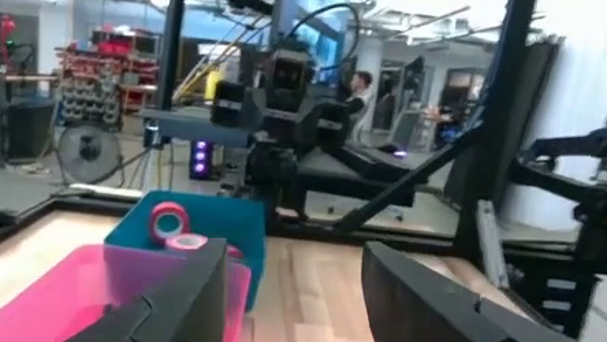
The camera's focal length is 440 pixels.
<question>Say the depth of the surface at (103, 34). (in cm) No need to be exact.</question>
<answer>about 386 cm</answer>
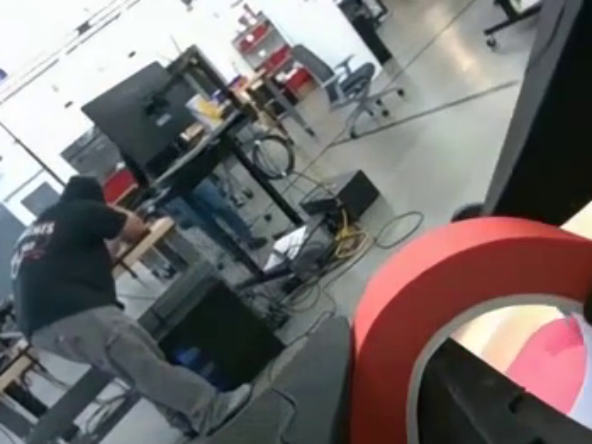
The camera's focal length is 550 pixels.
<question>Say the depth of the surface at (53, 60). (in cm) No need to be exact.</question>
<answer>about 402 cm</answer>
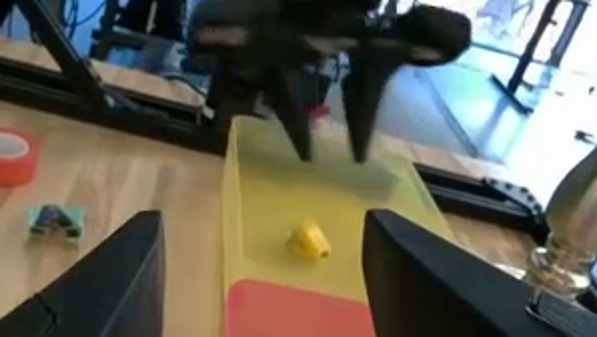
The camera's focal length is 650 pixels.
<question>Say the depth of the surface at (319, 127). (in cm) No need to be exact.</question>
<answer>about 72 cm</answer>
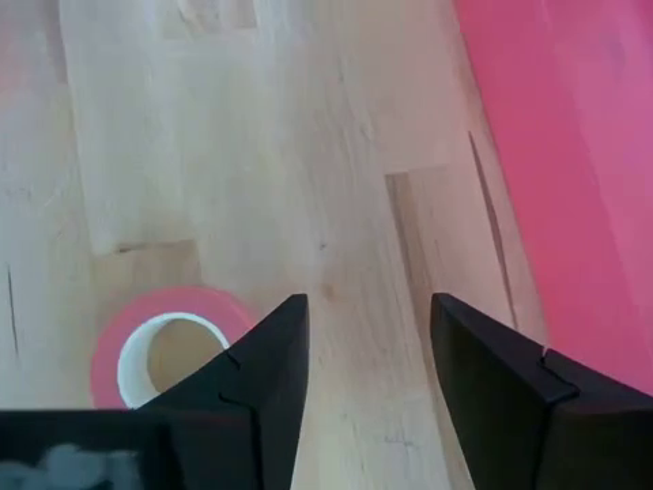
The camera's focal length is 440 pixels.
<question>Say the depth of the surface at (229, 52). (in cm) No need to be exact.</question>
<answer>about 20 cm</answer>
